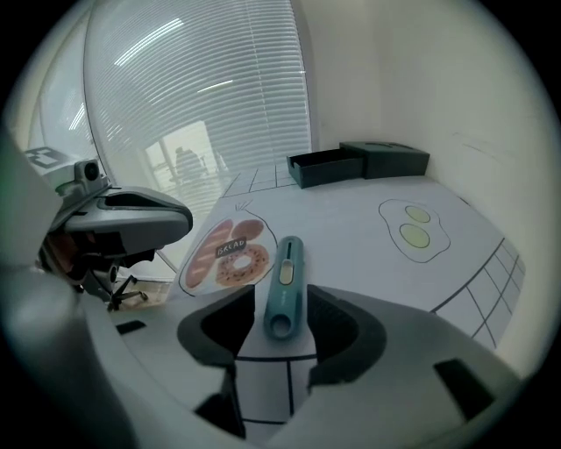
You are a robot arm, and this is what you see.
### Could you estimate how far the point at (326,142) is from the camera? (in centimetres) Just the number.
42.0

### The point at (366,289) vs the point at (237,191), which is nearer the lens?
point at (366,289)

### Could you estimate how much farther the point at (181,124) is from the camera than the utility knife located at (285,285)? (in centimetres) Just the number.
26.0

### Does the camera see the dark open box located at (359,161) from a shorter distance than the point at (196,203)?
Yes

